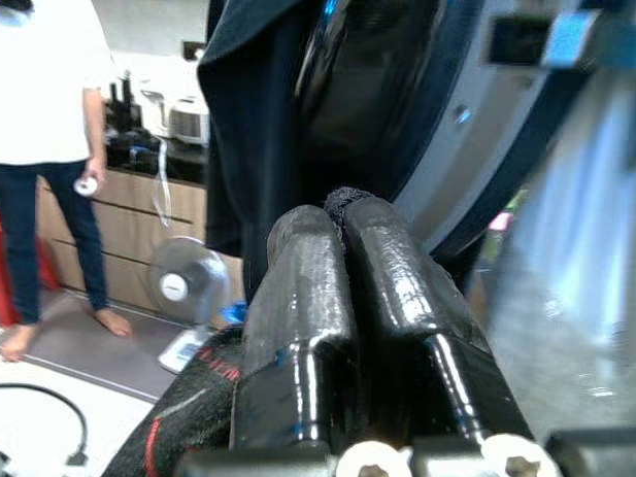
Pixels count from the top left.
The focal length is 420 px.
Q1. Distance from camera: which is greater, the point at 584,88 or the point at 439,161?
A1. the point at 439,161

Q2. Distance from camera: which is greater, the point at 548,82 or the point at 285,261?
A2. the point at 548,82

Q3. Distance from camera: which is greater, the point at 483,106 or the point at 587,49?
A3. the point at 483,106

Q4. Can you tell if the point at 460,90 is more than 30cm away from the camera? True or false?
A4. false

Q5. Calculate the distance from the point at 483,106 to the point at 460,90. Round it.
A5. 2cm

